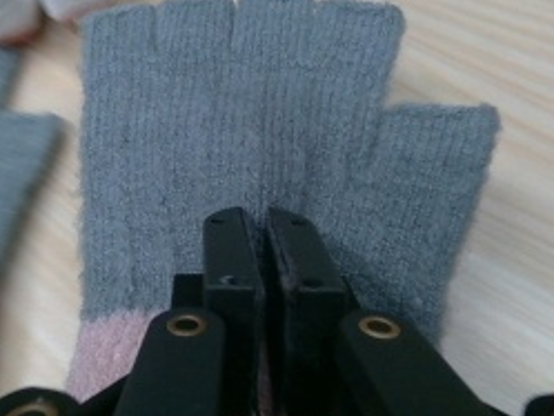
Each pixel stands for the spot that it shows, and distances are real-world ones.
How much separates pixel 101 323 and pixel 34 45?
13.3cm

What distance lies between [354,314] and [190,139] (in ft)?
0.244

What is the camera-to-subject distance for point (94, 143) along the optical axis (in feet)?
0.444

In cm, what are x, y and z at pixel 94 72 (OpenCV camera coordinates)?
(-5.3, -4.0, 13.6)

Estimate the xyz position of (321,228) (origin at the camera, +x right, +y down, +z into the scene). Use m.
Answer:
(0.010, 0.005, 0.120)

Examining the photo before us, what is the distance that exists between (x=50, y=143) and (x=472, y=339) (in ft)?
0.485

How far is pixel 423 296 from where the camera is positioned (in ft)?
0.365

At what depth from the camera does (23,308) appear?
5.66 inches

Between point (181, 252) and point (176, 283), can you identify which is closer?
point (176, 283)

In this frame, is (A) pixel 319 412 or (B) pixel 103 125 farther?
(B) pixel 103 125

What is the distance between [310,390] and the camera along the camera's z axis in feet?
0.249

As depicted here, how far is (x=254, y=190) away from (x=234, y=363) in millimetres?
57

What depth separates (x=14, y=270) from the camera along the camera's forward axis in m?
0.149

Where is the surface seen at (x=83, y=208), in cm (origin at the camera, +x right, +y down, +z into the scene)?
(-5.7, 0.0, 13.6)

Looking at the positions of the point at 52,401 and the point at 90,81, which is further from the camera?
the point at 90,81

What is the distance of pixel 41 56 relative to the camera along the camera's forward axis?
19.0 cm

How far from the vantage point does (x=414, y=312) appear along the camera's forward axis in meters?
0.110

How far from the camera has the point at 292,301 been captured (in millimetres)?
74

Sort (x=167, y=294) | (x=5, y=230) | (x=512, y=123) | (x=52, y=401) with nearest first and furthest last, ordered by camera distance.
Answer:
1. (x=52, y=401)
2. (x=167, y=294)
3. (x=5, y=230)
4. (x=512, y=123)

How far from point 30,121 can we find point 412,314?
142mm

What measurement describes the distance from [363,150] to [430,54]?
0.084 m

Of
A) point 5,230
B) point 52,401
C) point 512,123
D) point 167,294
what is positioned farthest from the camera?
point 512,123

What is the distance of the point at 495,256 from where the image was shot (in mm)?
152
